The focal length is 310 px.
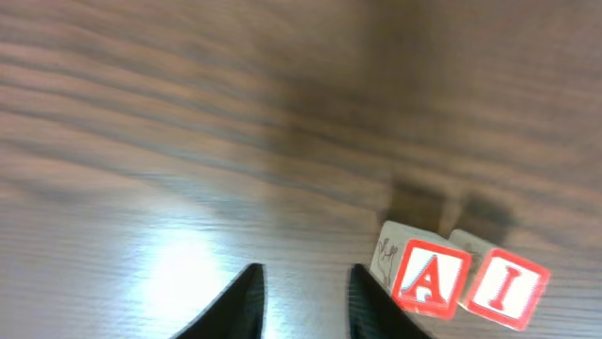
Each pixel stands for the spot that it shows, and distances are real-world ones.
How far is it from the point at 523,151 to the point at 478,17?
0.238 ft

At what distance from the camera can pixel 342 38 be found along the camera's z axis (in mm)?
147

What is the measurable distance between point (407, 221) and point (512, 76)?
92mm

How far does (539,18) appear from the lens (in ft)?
0.502

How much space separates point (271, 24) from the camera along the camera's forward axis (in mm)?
144

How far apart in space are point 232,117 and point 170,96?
1.18 inches

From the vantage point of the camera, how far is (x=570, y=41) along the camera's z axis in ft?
0.509

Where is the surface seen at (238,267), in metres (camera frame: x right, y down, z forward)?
(-0.031, 0.049, 0.152)

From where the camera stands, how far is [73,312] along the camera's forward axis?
0.148m

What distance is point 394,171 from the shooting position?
0.505 ft

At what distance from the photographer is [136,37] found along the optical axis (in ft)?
0.458

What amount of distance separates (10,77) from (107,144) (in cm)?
4.9

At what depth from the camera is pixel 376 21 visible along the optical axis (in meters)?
0.147

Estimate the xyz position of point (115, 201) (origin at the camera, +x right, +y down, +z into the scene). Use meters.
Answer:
(-0.087, 0.015, 0.145)

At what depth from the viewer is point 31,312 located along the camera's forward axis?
0.480ft

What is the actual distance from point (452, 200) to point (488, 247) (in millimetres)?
32

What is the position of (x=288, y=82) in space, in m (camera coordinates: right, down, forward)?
(-0.006, -0.041, 0.146)

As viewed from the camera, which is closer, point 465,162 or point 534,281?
point 534,281

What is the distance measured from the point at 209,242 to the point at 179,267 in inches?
0.77
